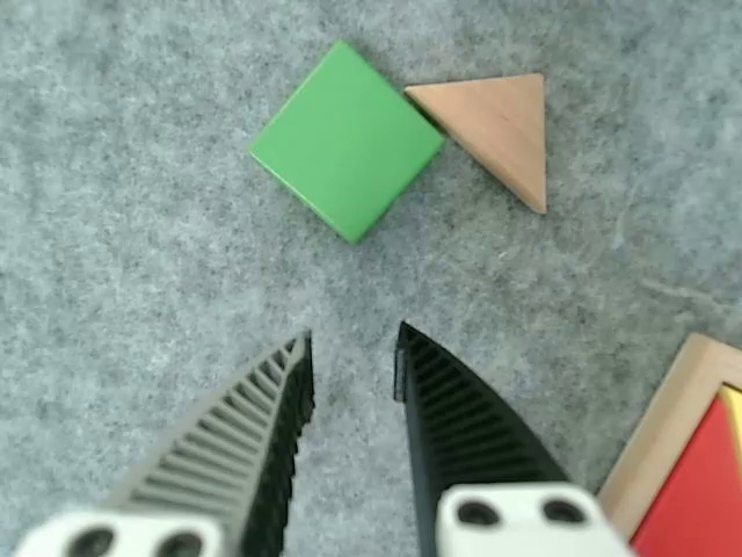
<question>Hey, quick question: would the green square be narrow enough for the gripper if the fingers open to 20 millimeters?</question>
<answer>no</answer>
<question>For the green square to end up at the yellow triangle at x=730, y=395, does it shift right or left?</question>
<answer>right</answer>
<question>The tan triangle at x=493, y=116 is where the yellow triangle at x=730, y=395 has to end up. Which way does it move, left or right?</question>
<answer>left</answer>
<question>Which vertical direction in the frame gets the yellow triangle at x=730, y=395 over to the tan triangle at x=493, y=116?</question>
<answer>up</answer>
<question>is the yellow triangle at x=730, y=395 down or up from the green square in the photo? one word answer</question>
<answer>down</answer>
